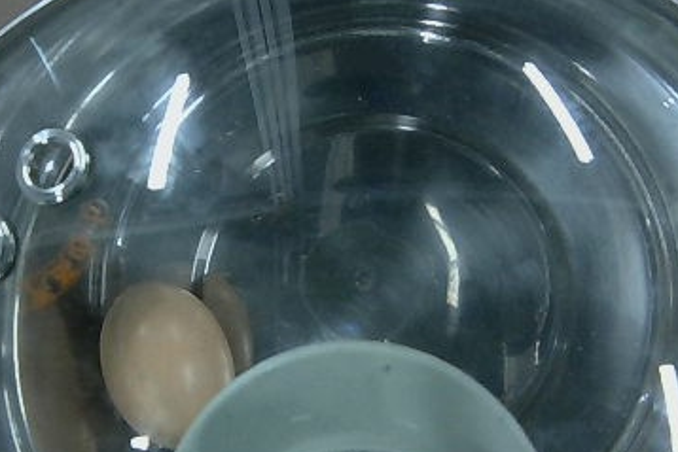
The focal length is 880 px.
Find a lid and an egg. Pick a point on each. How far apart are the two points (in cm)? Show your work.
Lid: at (177, 110), depth ≈ 23.1 cm
Egg: at (163, 348), depth ≈ 25.3 cm
Difference in the image plane ≈ 6.7 cm
Depth difference = 25.3 − 23.1 = 2.2 cm
Total distance = √(difference in the image plane² + depth difference²) = √(6.7² + 2.2²) = 7.1 cm
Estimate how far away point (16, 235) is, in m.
0.22
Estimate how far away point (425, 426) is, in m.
0.15
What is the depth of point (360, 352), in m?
0.16
